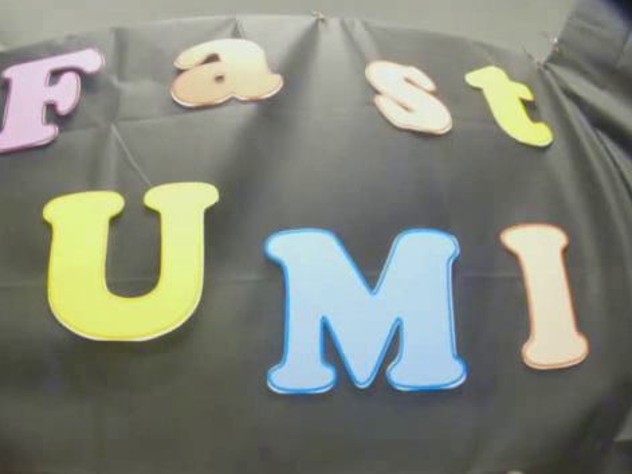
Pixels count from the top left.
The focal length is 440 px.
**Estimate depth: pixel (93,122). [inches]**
34 inches

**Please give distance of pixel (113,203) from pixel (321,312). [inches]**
18 inches

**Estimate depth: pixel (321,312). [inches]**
30 inches

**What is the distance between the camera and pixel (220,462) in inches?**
25 inches

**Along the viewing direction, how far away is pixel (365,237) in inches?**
33 inches

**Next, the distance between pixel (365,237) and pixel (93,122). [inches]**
26 inches

